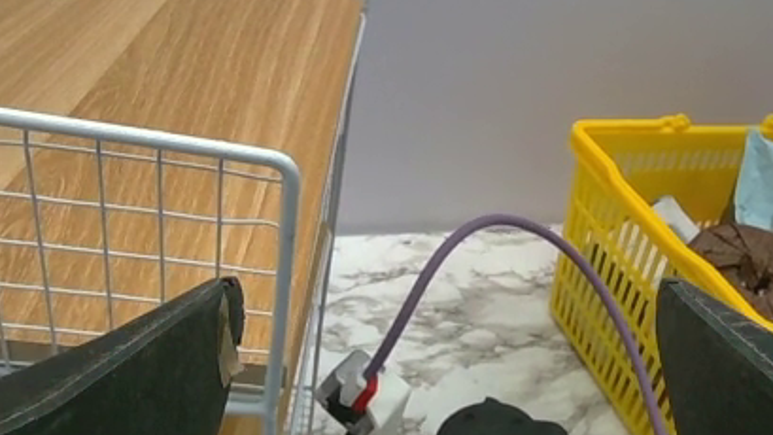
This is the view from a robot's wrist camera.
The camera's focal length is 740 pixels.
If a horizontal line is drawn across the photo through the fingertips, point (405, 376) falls below it.
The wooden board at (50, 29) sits 26.2 cm from the gripper's fingertips.
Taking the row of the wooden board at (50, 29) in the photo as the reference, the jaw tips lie below it.
